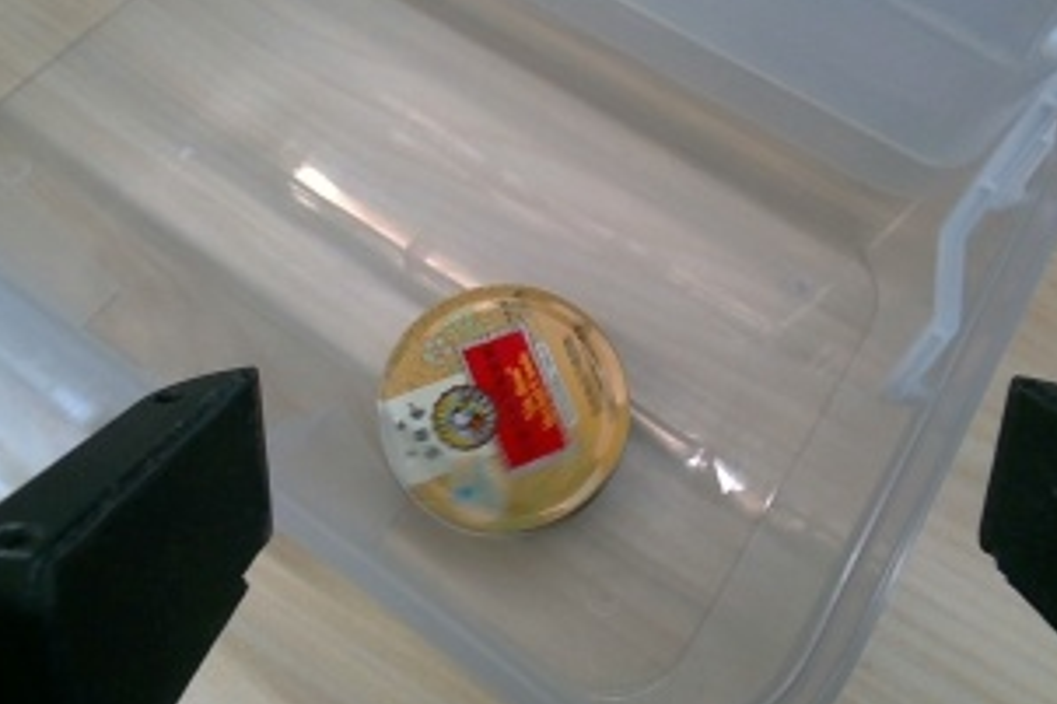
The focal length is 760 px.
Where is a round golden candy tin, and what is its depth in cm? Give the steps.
Pixel: (505, 408)
Opposite edges: (379, 408), (628, 408)
Size in the image = 628 - 379 = 249 px
Real size ≈ 6.9 cm
Distance = focal length * real size / size in the image = 760 * 6.9 / 249 = 21.1 cm
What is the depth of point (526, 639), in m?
0.216
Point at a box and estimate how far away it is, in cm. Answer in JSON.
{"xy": [743, 127], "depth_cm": 28.7}
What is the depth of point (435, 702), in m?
0.209
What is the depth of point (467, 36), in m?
0.300
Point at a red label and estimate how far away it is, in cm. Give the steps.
Pixel: (502, 359)
Opposite edges: (493, 341), (541, 458)
Size in the image = sqrt((541 - 493)^2 + (458 - 341)^2) = 126 px
Real size ≈ 3.5 cm
Distance = focal length * real size / size in the image = 760 * 3.5 / 126 = 21.1 cm
